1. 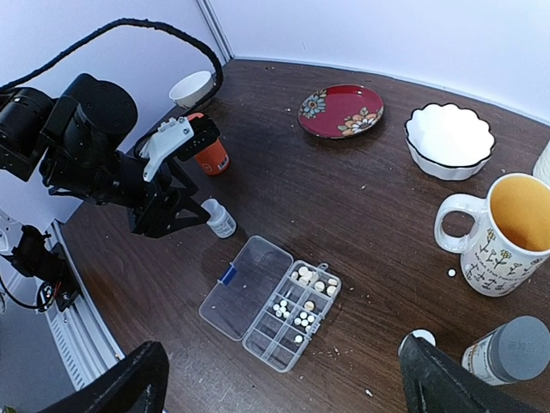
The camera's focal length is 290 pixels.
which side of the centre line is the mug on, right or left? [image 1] Right
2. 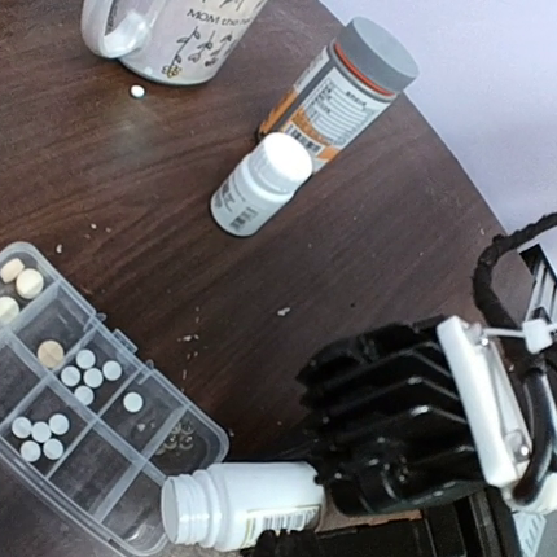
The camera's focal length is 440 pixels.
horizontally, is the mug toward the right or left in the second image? Left
